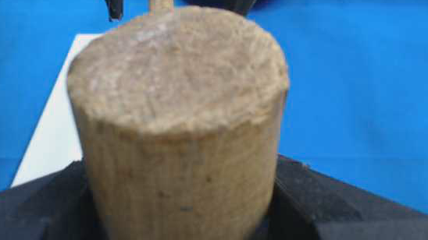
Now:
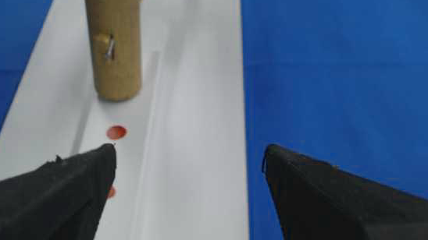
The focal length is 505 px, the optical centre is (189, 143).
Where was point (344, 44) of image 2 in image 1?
[377, 134]
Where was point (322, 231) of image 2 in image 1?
on the gripper
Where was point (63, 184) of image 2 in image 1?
on the gripper
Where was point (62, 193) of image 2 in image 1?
on the gripper
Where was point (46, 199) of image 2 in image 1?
on the gripper
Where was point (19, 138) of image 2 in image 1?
out of view
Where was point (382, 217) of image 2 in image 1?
on the gripper
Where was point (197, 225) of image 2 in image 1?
out of view
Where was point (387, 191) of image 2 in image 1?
on the gripper
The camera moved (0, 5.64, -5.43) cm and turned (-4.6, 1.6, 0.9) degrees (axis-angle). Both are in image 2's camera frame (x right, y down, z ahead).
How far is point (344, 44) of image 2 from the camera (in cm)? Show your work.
Same point in image 1: (377, 134)
Lens distortion: small
With the camera's turn undone = (377, 134) rotated by (4.6, -1.6, -0.9) degrees = (361, 91)
Parallax in y = 91 - 44 = 47 px
Pixels from centre = 91 - 143 = -52 px
Depth = (focal length · move down - pixels from centre · move ahead) / parallax = (505 · 5.64 - (-52) · (-5.43)) / 47 = (2848.2 - 282.36) / 47 = 2565.84 / 47 = 54.6 cm
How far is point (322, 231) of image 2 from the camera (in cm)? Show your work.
Same point in image 1: it moves with the camera, so can't triangulate
Depth ≈ 11.4 cm
